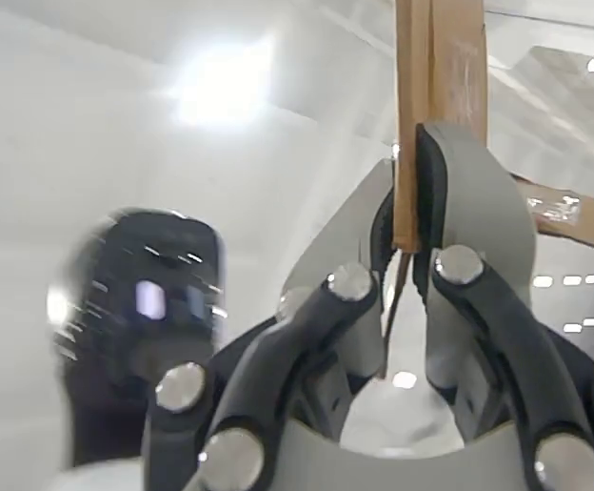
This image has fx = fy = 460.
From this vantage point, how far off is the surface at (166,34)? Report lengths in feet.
~13.0 feet
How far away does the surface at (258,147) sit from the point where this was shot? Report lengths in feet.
~16.2 feet
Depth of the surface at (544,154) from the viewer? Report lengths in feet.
~22.3 feet
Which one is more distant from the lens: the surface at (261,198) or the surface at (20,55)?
the surface at (261,198)
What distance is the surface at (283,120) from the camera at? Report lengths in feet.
~16.0 feet
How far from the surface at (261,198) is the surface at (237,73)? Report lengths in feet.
~4.6 feet
